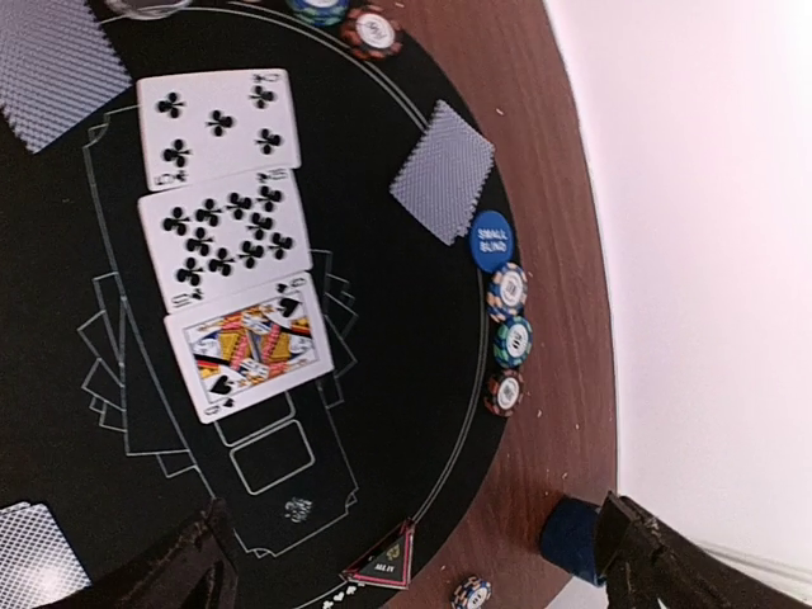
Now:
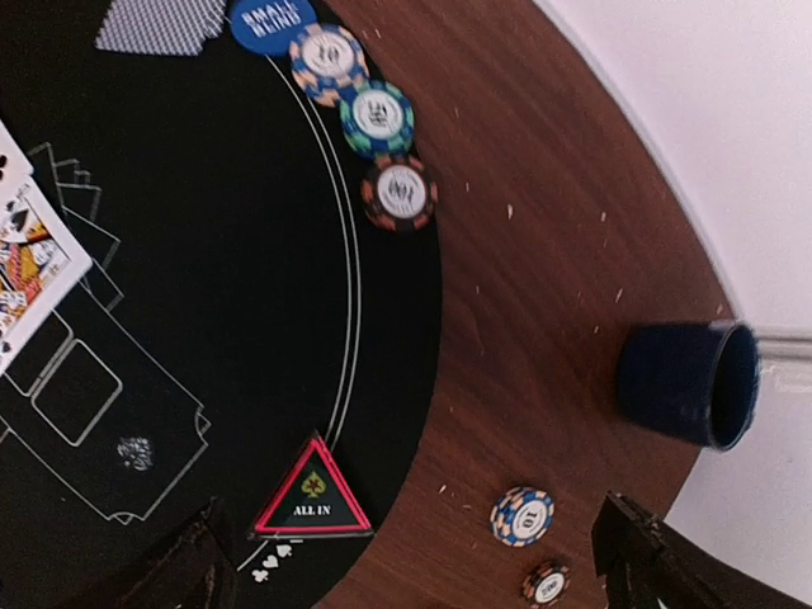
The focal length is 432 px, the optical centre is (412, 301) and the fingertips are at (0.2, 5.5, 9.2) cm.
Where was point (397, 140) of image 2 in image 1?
[518, 360]
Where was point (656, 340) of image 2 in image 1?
[578, 511]
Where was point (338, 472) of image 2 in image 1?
[410, 546]
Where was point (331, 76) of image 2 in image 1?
[508, 306]
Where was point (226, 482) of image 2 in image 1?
[342, 540]
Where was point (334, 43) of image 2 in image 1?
[516, 282]
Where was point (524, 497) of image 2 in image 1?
[480, 584]
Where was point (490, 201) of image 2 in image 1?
[534, 405]
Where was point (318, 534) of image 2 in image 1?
[377, 583]
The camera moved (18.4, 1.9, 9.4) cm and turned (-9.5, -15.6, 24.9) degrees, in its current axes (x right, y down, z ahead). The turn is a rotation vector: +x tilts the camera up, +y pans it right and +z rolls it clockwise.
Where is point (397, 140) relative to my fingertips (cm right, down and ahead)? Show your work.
In image 1: (518, 360)
Lens distortion: small
Corrected for the turn = (518, 360) rotated by (9.5, 15.6, -24.9) degrees = (653, 209)
Shift in x = 653 − 397 = 256 px
Pixels from centre = 653 − 412 = 241 px
Depth = (focal length × move right − pixels from centre × move ahead) / shift = (432 × 18.4 − 241 × 9.4) / 256 = (7948.8 − 2265.4) / 256 = 5683.4 / 256 = 22.2 cm
Right of the camera ≈ -0.8 cm
Down from the camera ≈ -8.7 cm
From the fingertips = (right, down, depth) − fingertips = (-0.8, -8.7, 22.2) − (0.2, 5.5, 9.2) = (-1.0, -14.2, 13.0) cm
Between the fingers? no
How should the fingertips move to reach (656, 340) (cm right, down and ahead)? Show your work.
In image 1: (578, 511)
Lens distortion: too large to triangulate
Depth by eye ≈ 26.9 cm
Right of the camera ≈ 17.2 cm
Down from the camera ≈ 2.8 cm
From the fingertips = (right, down, depth) − fingertips = (17.2, 2.8, 26.9) − (0.2, 5.5, 9.2) = (17.0, -2.7, 17.7) cm
Between the fingers? no
